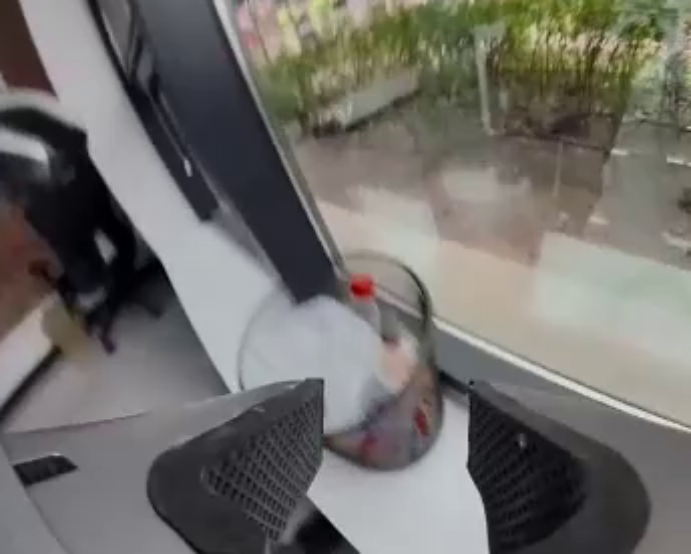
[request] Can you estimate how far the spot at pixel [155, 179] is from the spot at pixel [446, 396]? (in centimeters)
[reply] 114.9
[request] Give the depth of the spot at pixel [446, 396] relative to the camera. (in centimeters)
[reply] 41.5
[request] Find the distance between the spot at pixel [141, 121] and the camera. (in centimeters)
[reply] 88.4
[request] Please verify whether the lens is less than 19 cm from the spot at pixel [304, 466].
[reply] yes
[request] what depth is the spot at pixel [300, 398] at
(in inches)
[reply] 3.6
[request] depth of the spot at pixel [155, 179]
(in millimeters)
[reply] 999
